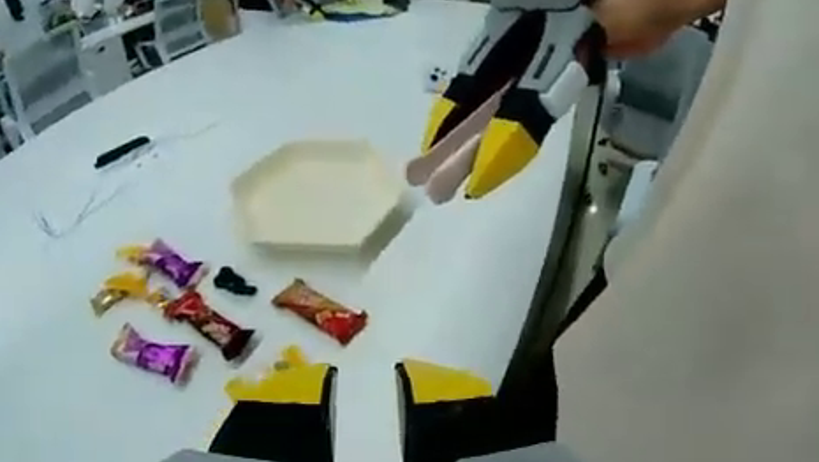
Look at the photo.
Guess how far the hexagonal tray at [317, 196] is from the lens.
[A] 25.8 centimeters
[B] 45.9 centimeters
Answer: B
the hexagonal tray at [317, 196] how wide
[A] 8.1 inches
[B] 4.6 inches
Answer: A
